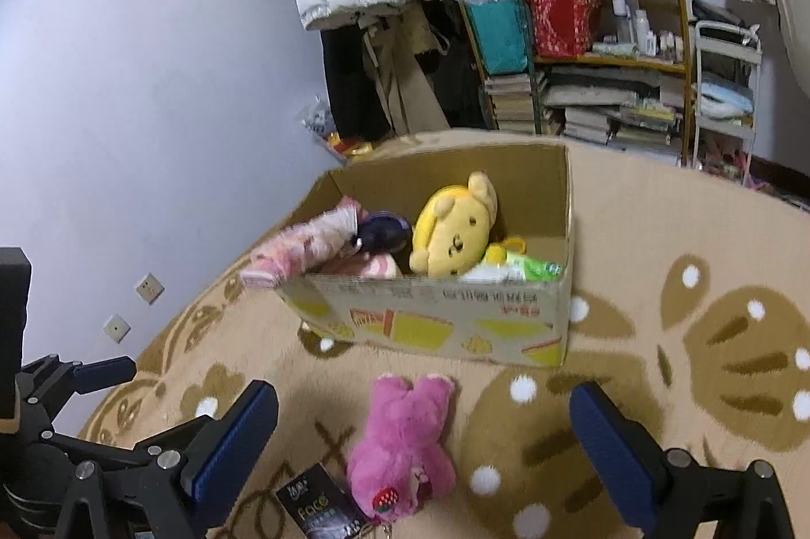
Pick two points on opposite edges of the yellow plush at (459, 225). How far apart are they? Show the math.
Actual span ≈ 6.2 cm
Edges: (420, 213), (488, 235)
Span in pixels = √((488 - 420)² + (235 - 213)²) = 71 px
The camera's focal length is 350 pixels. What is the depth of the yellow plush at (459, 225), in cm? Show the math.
Depth = focal length × actual span / span in pixels = 350 × 6.2 / 71 = 30.6 cm
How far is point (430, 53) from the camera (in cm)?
104.8
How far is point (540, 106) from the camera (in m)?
0.93
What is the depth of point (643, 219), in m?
0.33
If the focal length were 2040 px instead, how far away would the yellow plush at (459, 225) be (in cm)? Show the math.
Depth = focal length × actual span / span in pixels = 2040 × 6.2 / 71 = 178.1 cm
